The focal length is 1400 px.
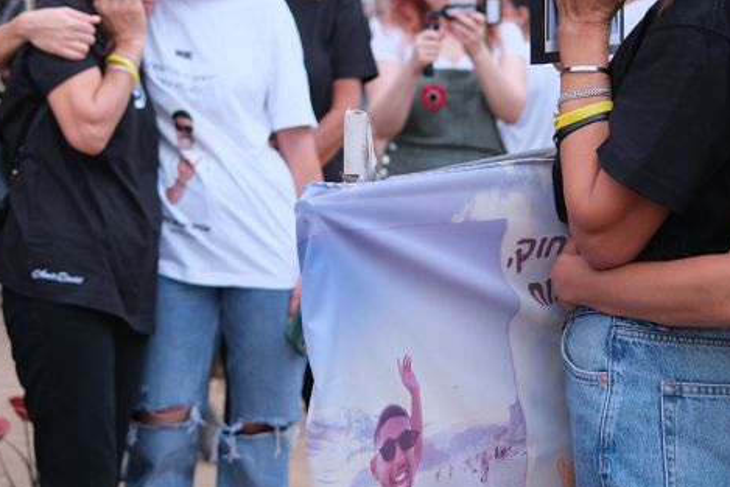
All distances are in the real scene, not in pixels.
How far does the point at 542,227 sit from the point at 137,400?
6.47ft

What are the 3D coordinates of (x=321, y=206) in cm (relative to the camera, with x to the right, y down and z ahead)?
(-8, -6, 241)

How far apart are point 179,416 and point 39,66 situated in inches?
44.0

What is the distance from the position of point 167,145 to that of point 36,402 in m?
0.87

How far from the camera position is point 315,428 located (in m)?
2.38

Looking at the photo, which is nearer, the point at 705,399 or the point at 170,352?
the point at 705,399

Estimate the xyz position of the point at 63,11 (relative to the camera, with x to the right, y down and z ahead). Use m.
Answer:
(-0.80, -0.62, 3.70)

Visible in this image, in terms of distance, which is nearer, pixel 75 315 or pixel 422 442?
pixel 422 442

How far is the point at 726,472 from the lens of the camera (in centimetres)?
212

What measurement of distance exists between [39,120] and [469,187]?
1.71 metres

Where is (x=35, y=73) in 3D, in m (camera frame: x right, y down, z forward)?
(-0.88, -0.45, 3.71)

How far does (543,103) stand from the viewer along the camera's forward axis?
5.38 metres

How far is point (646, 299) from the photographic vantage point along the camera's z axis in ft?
6.89

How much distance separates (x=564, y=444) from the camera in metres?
2.50

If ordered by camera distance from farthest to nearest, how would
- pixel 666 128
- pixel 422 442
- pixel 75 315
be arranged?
pixel 75 315 → pixel 422 442 → pixel 666 128

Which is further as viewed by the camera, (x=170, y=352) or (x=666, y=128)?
(x=170, y=352)

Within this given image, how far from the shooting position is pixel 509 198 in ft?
8.01

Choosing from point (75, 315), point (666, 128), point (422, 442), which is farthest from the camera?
point (75, 315)

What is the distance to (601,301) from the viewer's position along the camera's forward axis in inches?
85.7

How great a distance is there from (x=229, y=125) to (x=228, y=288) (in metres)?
0.48

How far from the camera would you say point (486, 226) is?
8.00 feet

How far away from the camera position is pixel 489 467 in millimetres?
2468

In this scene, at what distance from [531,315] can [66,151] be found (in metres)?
1.74
